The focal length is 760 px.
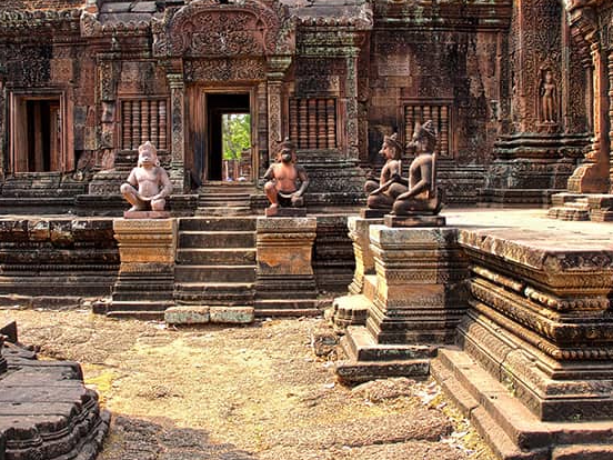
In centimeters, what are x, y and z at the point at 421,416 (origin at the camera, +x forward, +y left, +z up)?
(515, -76, -123)

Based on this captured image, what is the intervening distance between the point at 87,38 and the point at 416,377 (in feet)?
28.5

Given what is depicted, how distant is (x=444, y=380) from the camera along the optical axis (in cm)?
562

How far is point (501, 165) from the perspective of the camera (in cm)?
1299

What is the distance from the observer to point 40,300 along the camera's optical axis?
31.5 feet

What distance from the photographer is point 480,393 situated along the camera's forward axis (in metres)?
4.91

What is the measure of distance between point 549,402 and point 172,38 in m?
8.77

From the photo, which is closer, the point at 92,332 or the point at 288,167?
the point at 92,332

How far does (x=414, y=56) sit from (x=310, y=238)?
5300 millimetres

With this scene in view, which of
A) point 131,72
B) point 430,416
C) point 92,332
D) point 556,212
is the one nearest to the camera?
point 430,416

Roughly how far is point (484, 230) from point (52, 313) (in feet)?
18.2

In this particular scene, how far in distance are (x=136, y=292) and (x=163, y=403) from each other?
3.65 metres

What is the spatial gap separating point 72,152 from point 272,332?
680 centimetres

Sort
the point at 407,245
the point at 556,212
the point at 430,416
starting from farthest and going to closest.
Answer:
the point at 556,212
the point at 407,245
the point at 430,416

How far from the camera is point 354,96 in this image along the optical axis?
39.8 ft

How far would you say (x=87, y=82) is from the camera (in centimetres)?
1321

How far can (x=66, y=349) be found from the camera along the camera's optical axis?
736cm

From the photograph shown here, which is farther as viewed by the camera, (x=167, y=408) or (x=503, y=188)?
(x=503, y=188)

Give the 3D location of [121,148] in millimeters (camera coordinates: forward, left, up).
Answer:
(12325, 3063, 1350)

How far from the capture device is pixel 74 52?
13.3 meters

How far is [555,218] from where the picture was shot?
370 inches

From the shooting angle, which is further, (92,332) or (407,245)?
(92,332)

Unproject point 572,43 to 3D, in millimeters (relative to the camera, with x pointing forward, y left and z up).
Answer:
(12393, -4305, 3026)
